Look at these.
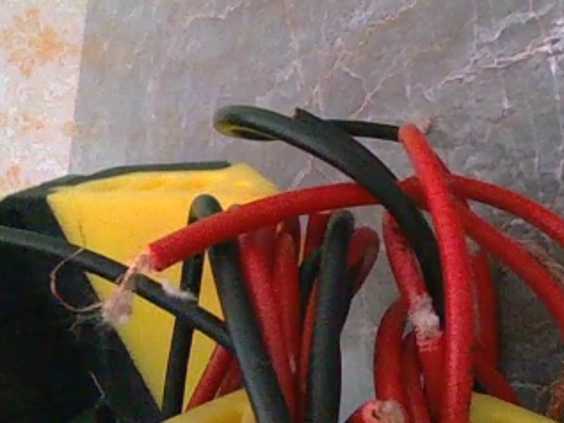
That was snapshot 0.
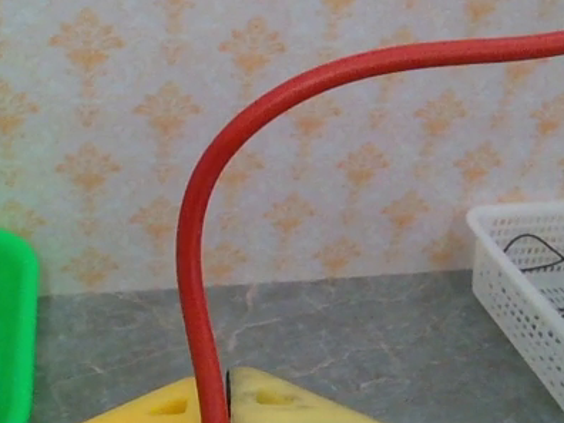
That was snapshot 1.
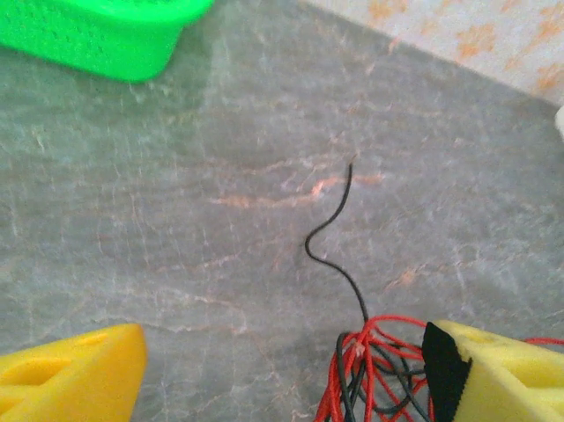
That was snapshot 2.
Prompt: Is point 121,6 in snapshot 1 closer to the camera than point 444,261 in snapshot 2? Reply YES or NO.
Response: NO.

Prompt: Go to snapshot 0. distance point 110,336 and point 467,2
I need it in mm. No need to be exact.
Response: About 102mm.

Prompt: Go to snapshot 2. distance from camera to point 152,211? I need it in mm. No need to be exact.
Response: About 260mm.

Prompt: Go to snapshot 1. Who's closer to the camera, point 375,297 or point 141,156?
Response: Point 141,156.

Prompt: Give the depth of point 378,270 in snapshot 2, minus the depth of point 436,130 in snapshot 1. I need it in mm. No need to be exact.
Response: -306mm.

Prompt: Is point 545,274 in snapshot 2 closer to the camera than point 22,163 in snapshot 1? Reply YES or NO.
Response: YES.

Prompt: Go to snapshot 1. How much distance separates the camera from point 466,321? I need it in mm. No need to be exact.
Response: About 679mm.

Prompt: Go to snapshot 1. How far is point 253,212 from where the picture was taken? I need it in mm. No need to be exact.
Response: About 604mm.

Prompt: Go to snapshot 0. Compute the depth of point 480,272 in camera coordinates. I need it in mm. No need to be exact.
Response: About 113mm.

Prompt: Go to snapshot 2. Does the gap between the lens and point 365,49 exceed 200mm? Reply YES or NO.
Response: YES.

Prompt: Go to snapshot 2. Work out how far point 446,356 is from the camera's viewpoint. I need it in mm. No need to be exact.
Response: About 80mm.

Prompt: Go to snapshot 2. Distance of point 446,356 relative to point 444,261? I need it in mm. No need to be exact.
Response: About 279mm.

